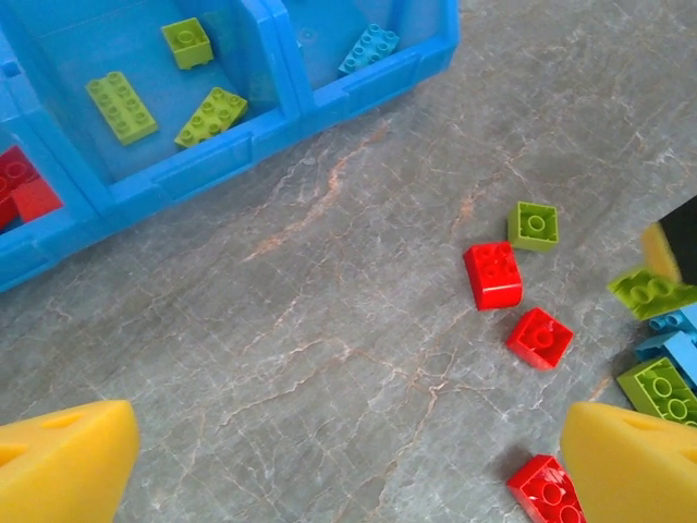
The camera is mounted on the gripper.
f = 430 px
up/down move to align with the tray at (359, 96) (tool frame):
up 4.3 cm
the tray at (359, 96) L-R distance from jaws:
right 0.7 cm
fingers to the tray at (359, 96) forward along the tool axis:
29.1 cm
